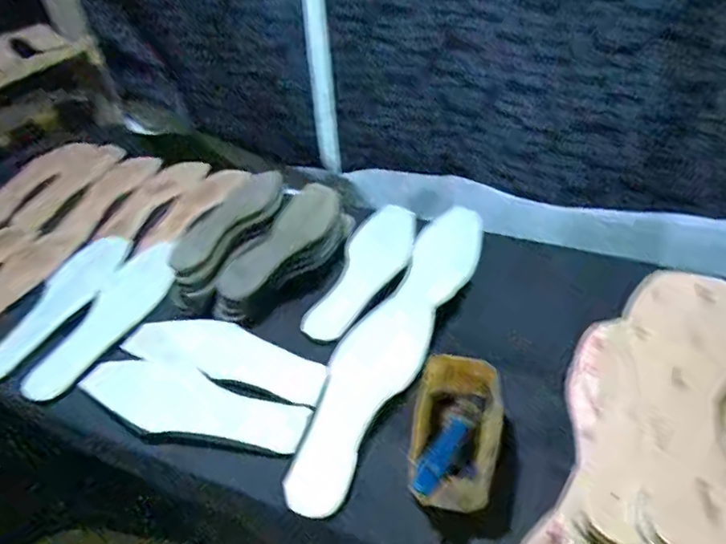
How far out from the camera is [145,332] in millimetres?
655

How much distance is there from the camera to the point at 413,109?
3.096ft

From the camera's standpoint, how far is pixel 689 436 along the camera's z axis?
348mm

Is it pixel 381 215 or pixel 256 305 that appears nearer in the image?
pixel 256 305

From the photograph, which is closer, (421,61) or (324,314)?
(324,314)

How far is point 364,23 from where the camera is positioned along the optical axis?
2.894 feet

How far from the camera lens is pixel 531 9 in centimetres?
77.7

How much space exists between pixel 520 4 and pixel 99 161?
808mm

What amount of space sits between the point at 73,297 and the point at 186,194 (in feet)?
0.85

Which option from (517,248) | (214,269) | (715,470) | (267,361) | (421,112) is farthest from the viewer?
(421,112)

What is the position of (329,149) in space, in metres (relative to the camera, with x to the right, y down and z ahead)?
(-0.063, -0.231, 0.987)

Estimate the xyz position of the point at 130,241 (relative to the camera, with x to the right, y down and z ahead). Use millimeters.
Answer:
(-371, -49, 833)

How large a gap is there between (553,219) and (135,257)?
728mm

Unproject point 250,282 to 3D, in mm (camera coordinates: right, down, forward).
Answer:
(-157, 15, 734)

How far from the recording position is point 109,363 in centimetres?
62.0

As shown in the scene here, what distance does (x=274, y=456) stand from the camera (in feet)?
1.75

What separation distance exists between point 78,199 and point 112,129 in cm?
37.0

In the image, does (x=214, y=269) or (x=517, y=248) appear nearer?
(x=214, y=269)

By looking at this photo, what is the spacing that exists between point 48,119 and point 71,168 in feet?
0.49

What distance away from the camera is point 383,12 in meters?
0.87

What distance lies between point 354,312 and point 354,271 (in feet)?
0.21

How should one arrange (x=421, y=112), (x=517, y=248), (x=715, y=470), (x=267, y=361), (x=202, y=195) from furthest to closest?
(x=421, y=112) → (x=202, y=195) → (x=517, y=248) → (x=267, y=361) → (x=715, y=470)

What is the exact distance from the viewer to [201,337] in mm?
622
